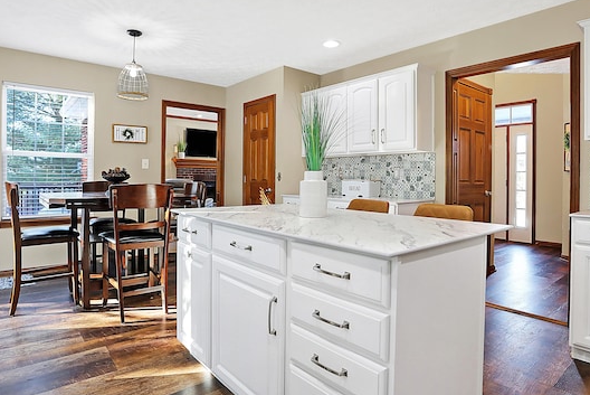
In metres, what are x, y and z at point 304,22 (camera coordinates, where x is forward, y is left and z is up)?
(3.37, -0.09, 1.57)

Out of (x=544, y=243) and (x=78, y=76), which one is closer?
(x=78, y=76)

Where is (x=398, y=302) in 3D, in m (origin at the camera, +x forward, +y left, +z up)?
(1.10, -0.30, -0.30)

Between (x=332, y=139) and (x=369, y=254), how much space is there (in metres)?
3.42

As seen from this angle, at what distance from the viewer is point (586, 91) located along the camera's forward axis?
2.53m

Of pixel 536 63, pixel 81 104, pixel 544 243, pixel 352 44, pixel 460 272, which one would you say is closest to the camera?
pixel 460 272

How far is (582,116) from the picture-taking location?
2.83m

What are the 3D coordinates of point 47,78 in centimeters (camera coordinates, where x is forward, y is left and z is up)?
(437, 284, 136)

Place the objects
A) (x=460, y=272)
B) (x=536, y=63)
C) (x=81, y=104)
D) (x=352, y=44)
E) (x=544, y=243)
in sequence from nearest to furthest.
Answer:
(x=460, y=272), (x=536, y=63), (x=352, y=44), (x=81, y=104), (x=544, y=243)

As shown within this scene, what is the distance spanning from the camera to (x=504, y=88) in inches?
253

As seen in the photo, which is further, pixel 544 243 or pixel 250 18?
pixel 544 243

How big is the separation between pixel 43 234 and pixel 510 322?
3.94 metres

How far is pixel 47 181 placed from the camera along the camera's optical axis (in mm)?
4514

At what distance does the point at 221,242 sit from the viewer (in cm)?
188

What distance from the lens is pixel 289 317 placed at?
145cm

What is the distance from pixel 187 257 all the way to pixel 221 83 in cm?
395

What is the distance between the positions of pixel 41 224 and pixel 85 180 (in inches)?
27.2

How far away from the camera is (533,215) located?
6129 millimetres

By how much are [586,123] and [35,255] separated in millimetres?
5372

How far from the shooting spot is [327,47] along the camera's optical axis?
4.01 meters

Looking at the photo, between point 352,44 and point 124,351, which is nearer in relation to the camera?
point 124,351

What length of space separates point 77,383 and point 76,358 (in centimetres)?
31

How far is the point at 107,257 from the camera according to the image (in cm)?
329
